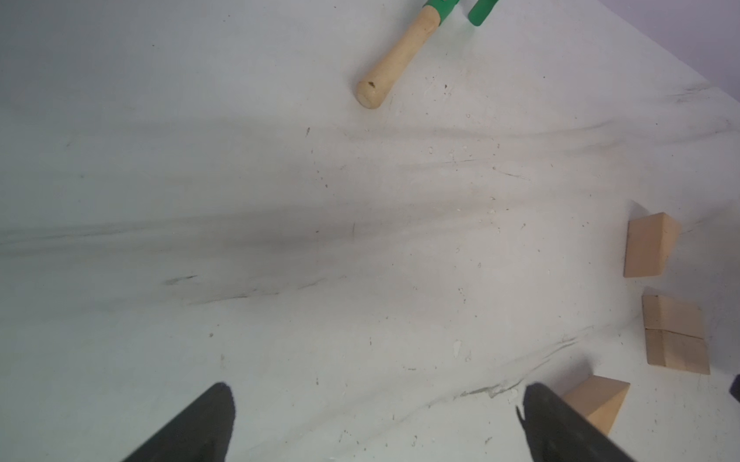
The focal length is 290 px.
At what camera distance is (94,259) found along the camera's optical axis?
0.162 meters

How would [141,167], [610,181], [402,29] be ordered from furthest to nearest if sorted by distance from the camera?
[610,181] → [402,29] → [141,167]

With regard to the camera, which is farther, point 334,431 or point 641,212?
point 641,212

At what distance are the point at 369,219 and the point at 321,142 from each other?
6.2 centimetres

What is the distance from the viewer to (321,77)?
0.223m

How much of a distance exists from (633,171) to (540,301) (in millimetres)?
196

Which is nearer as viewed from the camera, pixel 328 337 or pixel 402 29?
pixel 328 337

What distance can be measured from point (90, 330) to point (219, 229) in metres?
0.076

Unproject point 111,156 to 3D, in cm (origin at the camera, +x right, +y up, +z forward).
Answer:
(-14.7, 4.0, 17.5)

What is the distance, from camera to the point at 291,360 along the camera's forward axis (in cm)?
17.7

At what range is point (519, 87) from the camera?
0.925 ft

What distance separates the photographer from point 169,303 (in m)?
0.167

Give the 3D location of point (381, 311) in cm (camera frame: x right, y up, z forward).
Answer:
(0.8, -5.1, 19.8)

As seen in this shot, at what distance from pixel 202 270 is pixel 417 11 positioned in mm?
265

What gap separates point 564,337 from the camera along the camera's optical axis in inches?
9.22

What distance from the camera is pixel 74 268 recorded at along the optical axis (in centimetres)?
15.9

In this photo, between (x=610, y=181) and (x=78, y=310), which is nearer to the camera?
(x=78, y=310)

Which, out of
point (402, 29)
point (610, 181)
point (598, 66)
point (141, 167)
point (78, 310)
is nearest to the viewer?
point (78, 310)

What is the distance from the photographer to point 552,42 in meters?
0.311

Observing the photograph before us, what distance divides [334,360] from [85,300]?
0.134m

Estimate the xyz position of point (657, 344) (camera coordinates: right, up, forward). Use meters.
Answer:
(0.256, -0.095, 0.249)

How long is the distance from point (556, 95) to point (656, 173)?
0.148 metres

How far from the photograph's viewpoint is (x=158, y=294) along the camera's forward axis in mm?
166
